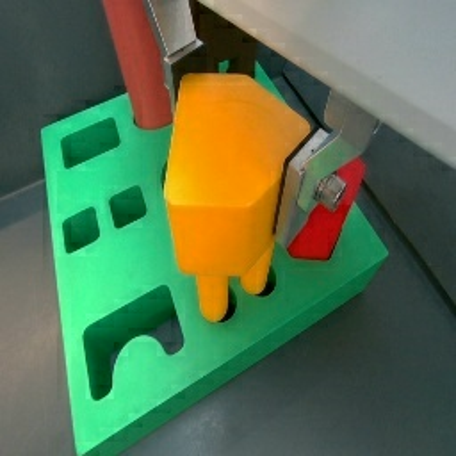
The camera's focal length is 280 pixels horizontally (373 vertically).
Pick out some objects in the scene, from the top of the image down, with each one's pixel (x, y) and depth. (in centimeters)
red cylinder: [139, 61]; 22.2 cm
red block: [317, 239]; 18.8 cm
green board with holes: [139, 351]; 18.0 cm

